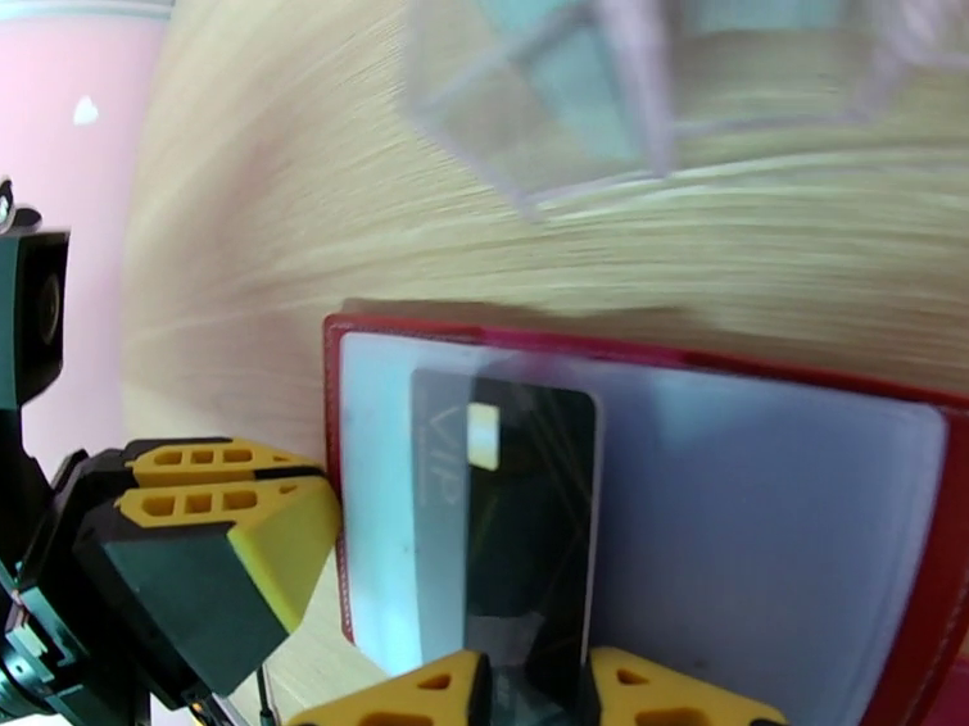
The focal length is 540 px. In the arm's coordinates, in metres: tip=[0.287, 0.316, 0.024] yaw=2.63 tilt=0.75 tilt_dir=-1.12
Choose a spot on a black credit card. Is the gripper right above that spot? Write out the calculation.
Black credit card: at (529, 514)
Going straight down, the gripper lands at: (552, 661)
Gap right in the image ≈ -0.006 m
Gap up in the image ≈ 0.029 m
Image right, in the arm's axes = (cos(yaw), sin(yaw)) = (cos(2.63), sin(2.63)) = (-0.872, 0.490)
Image up, in the arm's axes = (-sin(yaw), cos(yaw)) = (-0.490, -0.872)
Move = gap right × image right + gap up × image up = -0.006 × (-0.872, 0.490) + 0.029 × (-0.490, -0.872) = (-0.009, -0.028) m
Goal = tip + move = (0.287, 0.316) + (-0.009, -0.028) = (0.278, 0.288) m
Length of the move = √((-0.009)² + (-0.028)²) = 0.029 m
Lined up (within 0.02 m)? 0.029 ≥ 0.02, so no
